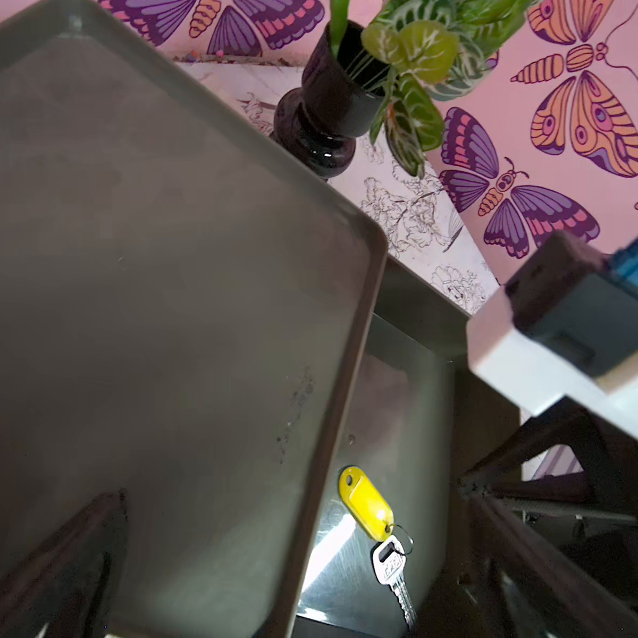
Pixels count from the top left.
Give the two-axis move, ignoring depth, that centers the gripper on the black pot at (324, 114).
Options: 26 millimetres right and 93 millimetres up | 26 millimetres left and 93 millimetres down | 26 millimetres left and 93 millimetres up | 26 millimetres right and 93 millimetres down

26 millimetres right and 93 millimetres up

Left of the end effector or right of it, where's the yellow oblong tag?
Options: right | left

right

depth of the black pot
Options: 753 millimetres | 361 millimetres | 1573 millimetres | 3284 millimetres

361 millimetres

